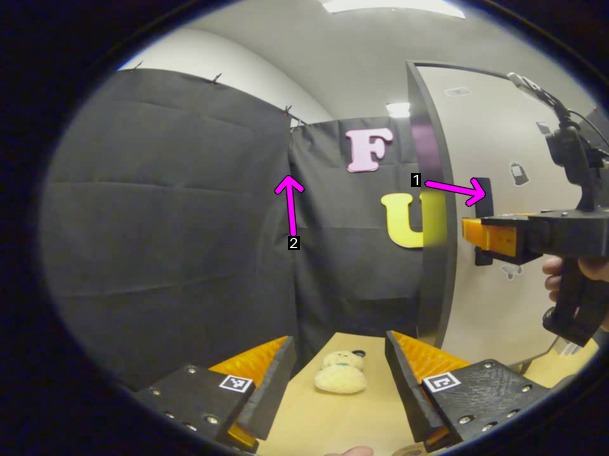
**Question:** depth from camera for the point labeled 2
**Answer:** 139.3 centimetres

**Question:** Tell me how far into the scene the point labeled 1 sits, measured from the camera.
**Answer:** 20.9 centimetres

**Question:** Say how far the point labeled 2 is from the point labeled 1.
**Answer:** 128.7 centimetres

